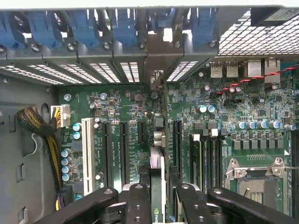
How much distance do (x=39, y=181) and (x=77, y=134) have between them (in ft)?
0.19

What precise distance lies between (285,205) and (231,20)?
0.776 feet

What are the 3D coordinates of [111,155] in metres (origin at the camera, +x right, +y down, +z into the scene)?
(-0.043, 0.047, 0.212)

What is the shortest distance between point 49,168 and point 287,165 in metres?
0.28

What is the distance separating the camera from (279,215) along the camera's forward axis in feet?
0.26

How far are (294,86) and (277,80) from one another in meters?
0.05

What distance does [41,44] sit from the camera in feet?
0.34

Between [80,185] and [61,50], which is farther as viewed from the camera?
[80,185]

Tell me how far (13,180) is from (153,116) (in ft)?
0.47

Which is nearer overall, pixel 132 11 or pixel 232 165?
pixel 132 11

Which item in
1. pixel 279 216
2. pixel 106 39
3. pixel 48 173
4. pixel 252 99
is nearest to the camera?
pixel 279 216

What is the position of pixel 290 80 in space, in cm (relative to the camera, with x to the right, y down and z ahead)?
(17.1, -4.0, 21.9)

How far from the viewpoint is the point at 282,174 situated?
0.22m

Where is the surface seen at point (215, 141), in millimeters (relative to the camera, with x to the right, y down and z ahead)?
(77, 31, 213)

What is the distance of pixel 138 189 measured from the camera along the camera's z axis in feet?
0.33

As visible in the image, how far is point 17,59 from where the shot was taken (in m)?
0.11

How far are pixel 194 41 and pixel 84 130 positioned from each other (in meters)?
0.15

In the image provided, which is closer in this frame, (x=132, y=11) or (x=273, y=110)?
(x=132, y=11)

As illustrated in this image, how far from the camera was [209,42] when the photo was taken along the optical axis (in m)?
0.10

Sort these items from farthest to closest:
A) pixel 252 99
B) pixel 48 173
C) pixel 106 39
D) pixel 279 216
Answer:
pixel 252 99 > pixel 48 173 > pixel 106 39 > pixel 279 216

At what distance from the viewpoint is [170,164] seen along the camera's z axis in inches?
8.43

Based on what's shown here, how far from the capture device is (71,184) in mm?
211

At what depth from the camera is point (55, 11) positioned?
0.299ft
